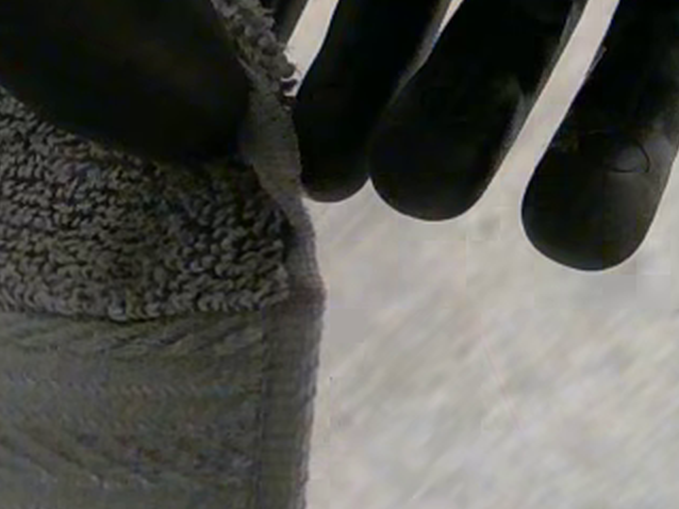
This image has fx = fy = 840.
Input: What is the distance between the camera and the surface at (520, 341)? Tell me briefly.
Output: Around 61.7 cm.
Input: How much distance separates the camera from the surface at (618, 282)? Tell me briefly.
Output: It's about 60.1 cm away.
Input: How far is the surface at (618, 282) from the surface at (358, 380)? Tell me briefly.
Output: Roughly 20.5 cm.
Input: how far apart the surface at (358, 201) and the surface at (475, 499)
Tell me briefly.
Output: Just about 24.3 cm.
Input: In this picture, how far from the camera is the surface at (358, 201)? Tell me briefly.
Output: I'd say 66.7 cm.
